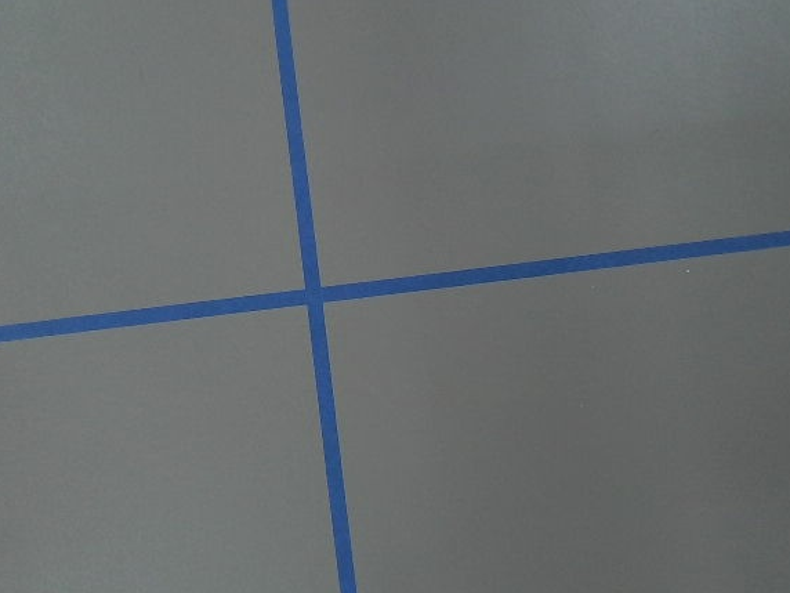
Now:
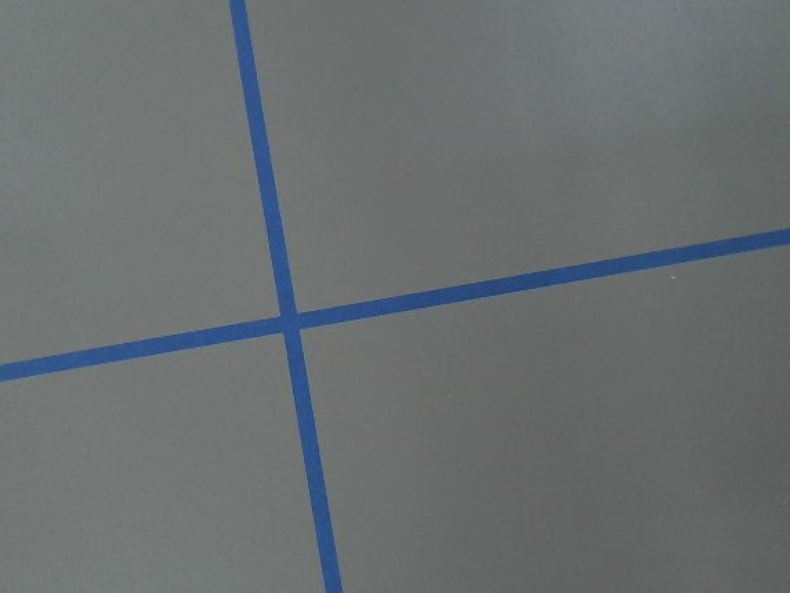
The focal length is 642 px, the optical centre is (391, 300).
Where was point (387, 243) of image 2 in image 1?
[411, 224]
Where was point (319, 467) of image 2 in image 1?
[335, 436]
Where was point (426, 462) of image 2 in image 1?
[438, 437]
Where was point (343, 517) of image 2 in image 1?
[356, 485]
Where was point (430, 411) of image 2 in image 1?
[444, 388]
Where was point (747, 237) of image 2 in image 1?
[763, 235]
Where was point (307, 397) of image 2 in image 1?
[327, 368]
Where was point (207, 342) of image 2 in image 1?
[234, 310]
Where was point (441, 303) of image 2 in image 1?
[460, 284]
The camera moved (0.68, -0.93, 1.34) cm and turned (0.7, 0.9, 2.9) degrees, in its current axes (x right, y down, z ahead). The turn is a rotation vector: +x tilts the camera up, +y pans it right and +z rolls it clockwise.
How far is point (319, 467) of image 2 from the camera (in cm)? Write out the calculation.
Match in image 1: (335, 436)
Lens distortion: small
Corrected for the turn = (335, 436) rotated by (-0.7, -0.9, -2.9) degrees = (332, 447)
Shift in y = 447 - 467 = -20 px
Pixels from centre = 447 - 300 = 147 px
Depth = (focal length * move down - pixels from centre * move ahead) / shift = (642 * (-0.93) - 147 * 1.34) / (-20) = (-597.06 - 196.98) / (-20) = -794.04 / (-20) = 39.7 cm
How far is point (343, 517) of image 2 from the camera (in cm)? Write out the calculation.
Match in image 1: (356, 485)
Lens distortion: small
Corrected for the turn = (356, 485) rotated by (-0.7, -0.9, -2.9) degrees = (355, 495)
Shift in y = 495 - 517 = -22 px
Pixels from centre = 495 - 300 = 195 px
Depth = (focal length * move down - pixels from centre * move ahead) / shift = (642 * (-0.93) - 195 * 1.34) / (-22) = (-597.06 - 261.3) / (-22) = -858.36 / (-22) = 39.0 cm
